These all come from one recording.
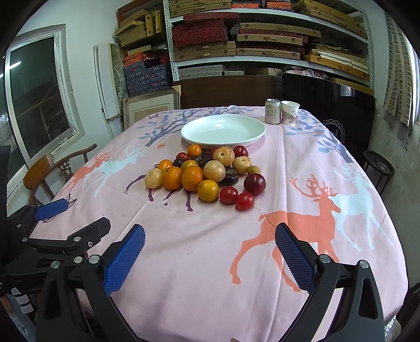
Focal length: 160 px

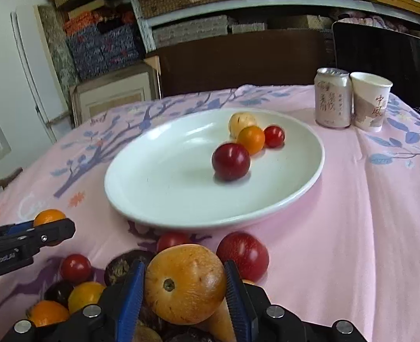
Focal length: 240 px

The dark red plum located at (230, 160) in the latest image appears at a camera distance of 10 inches.
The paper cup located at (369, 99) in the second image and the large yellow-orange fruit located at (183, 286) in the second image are 14 inches apart.
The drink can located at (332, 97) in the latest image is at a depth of 13 inches.
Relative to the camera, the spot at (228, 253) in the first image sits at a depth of 8 inches.
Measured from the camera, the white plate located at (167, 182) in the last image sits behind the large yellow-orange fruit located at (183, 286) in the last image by 7 inches.
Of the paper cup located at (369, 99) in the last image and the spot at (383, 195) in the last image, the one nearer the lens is the spot at (383, 195) in the last image.
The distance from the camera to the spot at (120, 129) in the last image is 19 inches.
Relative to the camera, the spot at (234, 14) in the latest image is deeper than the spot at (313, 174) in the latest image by 34 inches.
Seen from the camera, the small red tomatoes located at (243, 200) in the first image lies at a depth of 10 inches.
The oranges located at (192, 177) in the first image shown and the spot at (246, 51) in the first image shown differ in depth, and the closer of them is the oranges located at (192, 177) in the first image shown.
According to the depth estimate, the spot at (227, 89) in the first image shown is 47 inches from the camera.
